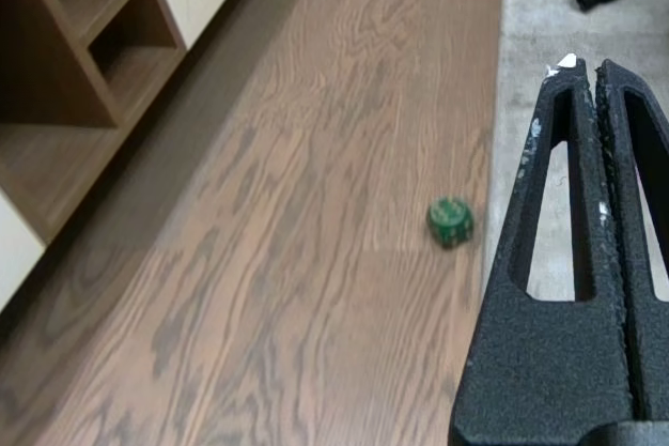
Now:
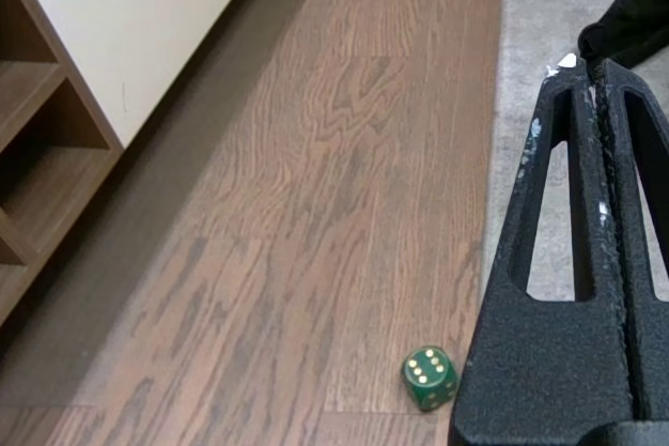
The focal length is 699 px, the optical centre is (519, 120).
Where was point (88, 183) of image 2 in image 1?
[159, 74]
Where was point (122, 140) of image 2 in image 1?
[186, 42]
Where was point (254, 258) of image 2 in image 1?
[298, 143]
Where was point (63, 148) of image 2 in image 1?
[137, 47]
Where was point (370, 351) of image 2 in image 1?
[399, 207]
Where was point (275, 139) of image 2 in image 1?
[309, 55]
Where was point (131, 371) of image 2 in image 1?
[201, 224]
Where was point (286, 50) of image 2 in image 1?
out of view
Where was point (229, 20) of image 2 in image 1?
out of view
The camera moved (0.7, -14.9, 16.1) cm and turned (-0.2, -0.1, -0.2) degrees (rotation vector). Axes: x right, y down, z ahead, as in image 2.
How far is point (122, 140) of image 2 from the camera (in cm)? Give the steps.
In image 1: (186, 42)
Lens distortion: small
Corrected for the turn = (186, 42) rotated by (0.2, 0.1, 0.2) degrees = (188, 38)
Parallax in y = 38 - 140 = -102 px
Pixels from centre = 38 - 120 = -82 px
Depth = (focal length × move down - pixels from centre × move ahead) / parallax = (699 × (-14.9) - (-82) × 16.1) / (-102) = (-10415.1 - (-1320.2)) / (-102) = -9094.9 / (-102) = 89.2 cm
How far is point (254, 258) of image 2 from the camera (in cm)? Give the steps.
In image 1: (298, 143)
Lens distortion: small
Corrected for the turn = (298, 143) rotated by (0.2, 0.1, 0.2) degrees = (299, 140)
Parallax in y = 140 - 258 = -118 px
Pixels from centre = 140 - 120 = 20 px
Depth = (focal length × move down - pixels from centre × move ahead) / parallax = (699 × (-14.9) - 20 × 16.1) / (-118) = (-10415.1 - 322) / (-118) = -10737.1 / (-118) = 91.0 cm
